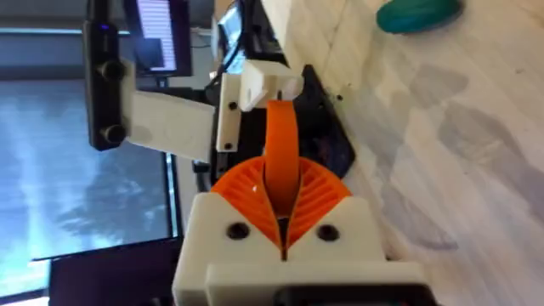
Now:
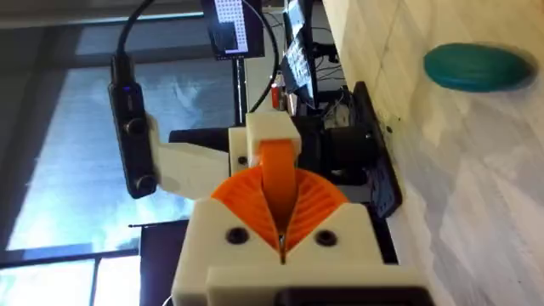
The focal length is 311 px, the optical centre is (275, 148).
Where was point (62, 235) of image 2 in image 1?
out of view
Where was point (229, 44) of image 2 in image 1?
[155, 61]
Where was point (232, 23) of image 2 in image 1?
[158, 39]
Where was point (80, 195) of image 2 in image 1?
out of view
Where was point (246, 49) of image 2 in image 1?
[173, 67]
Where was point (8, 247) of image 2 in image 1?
out of view
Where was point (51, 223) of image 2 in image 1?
out of view
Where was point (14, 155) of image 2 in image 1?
out of view
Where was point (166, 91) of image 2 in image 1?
[75, 112]
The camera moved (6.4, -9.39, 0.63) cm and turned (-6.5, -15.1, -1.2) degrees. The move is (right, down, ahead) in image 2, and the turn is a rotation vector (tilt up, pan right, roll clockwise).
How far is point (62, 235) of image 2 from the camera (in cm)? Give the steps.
Same point in image 1: out of view, so can't triangulate
Depth by eye ≈ 202.1 cm
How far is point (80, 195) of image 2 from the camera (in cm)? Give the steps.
Same point in image 1: out of view, so can't triangulate
Depth by eye ≈ 210.1 cm
